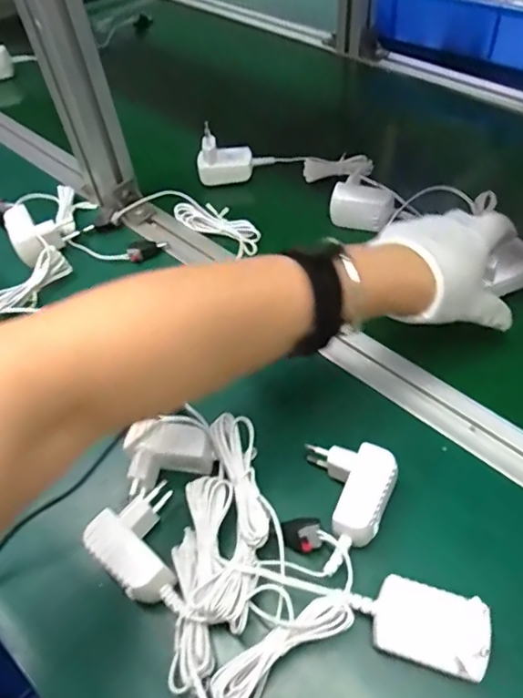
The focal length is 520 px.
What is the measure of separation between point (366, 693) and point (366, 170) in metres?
0.494

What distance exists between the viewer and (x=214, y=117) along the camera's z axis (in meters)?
0.947

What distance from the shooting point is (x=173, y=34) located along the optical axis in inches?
35.45

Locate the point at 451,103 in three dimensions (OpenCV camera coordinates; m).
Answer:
(0.419, -0.541, 1.149)

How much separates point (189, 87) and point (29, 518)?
2.724 feet

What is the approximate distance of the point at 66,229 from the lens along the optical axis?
52.9 cm

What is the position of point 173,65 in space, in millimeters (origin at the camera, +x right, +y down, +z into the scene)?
(-155, -499, 916)

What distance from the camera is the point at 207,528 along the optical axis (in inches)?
12.88

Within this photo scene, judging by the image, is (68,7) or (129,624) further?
(68,7)

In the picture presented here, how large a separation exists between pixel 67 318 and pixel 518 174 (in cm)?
124.1

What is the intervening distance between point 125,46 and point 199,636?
2.956 ft

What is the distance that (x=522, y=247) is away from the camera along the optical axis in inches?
18.31

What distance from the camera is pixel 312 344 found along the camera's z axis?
33.7 cm

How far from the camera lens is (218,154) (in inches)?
22.85

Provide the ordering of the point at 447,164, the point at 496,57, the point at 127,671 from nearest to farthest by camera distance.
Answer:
the point at 127,671 → the point at 496,57 → the point at 447,164

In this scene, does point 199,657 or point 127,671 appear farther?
point 127,671

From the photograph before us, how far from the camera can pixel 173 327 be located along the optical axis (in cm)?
25.5

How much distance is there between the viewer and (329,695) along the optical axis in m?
0.301

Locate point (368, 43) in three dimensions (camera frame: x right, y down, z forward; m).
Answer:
(0.153, -0.436, 0.744)

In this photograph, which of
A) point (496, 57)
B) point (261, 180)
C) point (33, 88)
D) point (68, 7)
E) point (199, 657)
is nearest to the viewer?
point (199, 657)

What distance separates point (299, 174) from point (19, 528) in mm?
446

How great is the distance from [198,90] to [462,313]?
764 mm

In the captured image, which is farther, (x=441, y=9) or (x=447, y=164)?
(x=447, y=164)
